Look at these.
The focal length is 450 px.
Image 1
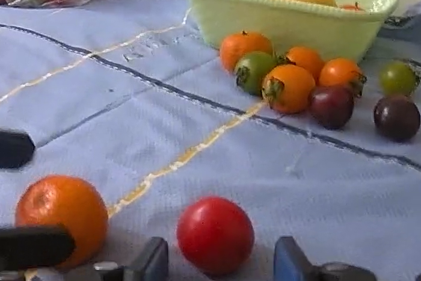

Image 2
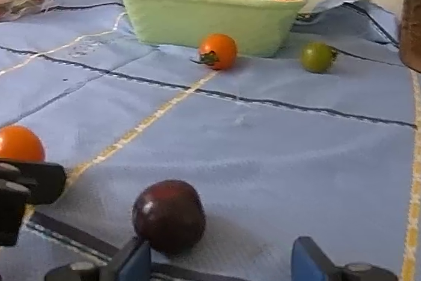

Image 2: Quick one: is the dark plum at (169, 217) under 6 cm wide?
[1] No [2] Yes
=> [2]
